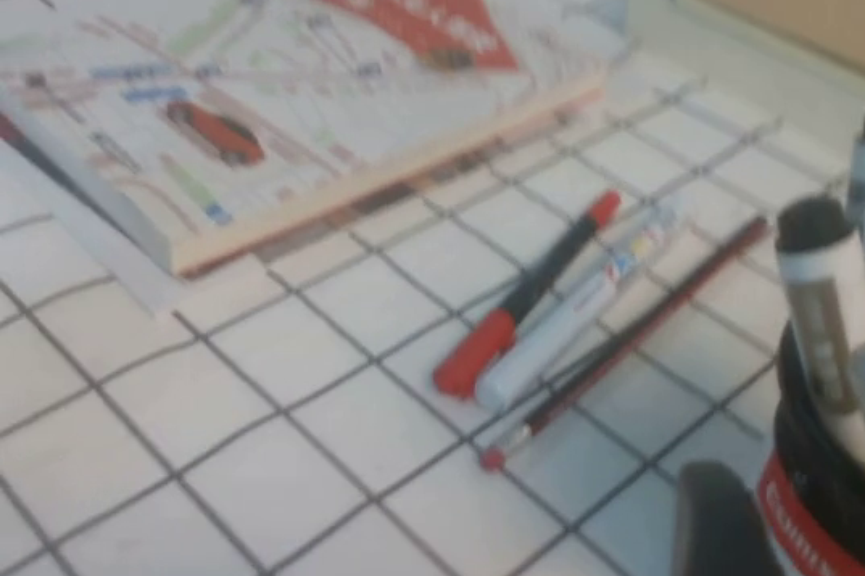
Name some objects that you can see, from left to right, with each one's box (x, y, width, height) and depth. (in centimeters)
1. red and black pen: [433, 190, 187, 209]; 33.3 cm
2. white marker: [475, 198, 213, 214]; 34.3 cm

